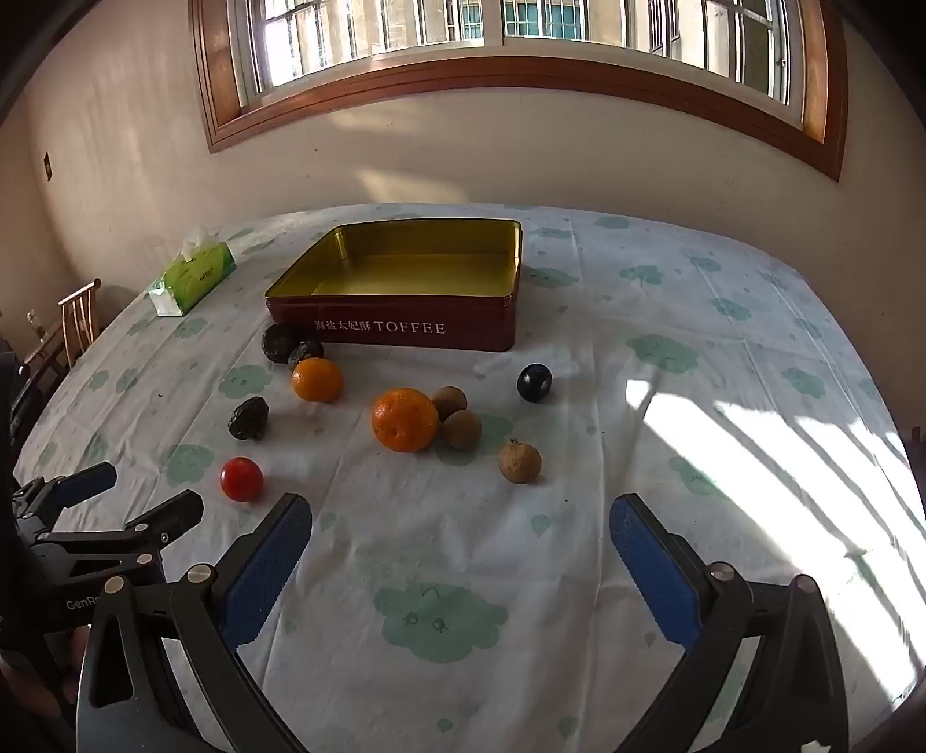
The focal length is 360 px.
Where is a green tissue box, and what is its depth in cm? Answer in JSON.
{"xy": [197, 270], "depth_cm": 40.3}
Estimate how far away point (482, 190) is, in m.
0.641
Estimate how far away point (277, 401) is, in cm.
27.0
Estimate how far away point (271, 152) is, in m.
0.639
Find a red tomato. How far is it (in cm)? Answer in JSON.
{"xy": [242, 479], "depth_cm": 19.6}
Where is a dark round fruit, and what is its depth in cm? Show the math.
Pixel: (535, 383)
Opposite edges: (526, 400), (543, 365)
Apparent size = sqrt((543 - 526)^2 + (400 - 365)^2) = 39 px
True size ≈ 2.7 cm
Depth = focal length * true size / apparent size = 360 * 2.7 / 39 = 24.9 cm
